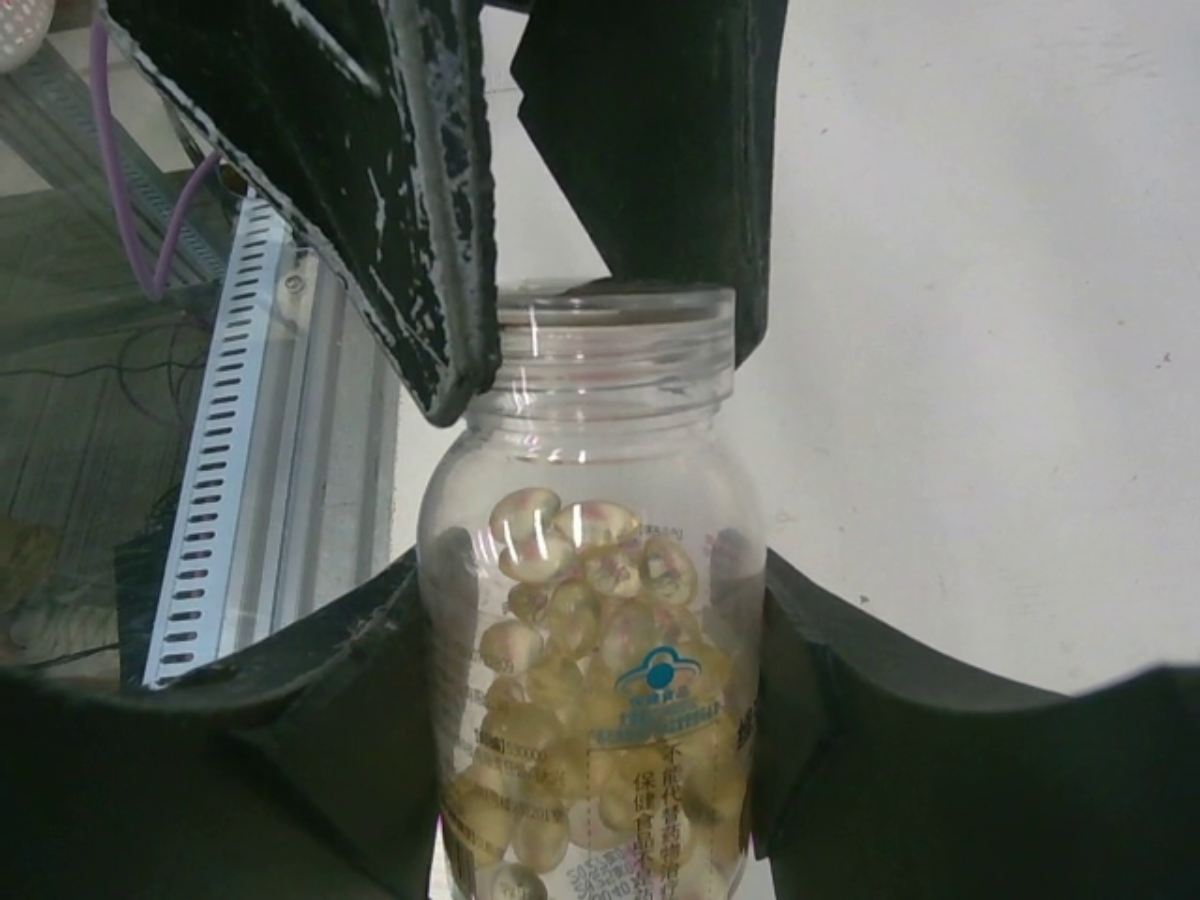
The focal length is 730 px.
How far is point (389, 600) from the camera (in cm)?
10.1
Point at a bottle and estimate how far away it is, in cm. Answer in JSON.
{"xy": [593, 552], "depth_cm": 8.8}
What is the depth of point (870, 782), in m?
0.067
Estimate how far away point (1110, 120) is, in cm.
44.5
